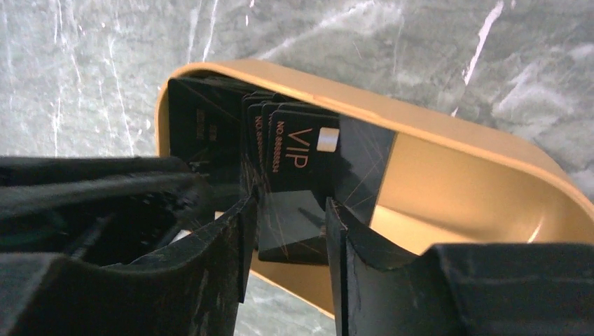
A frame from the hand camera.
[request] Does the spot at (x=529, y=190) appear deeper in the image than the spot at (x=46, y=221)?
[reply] yep
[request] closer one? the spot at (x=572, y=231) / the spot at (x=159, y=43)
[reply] The spot at (x=572, y=231) is the nearer one.
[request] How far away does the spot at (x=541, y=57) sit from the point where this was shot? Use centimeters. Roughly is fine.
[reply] That's 11 centimeters.
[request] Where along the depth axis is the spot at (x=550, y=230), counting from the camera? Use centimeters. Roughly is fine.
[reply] Roughly 13 centimeters from the viewpoint.
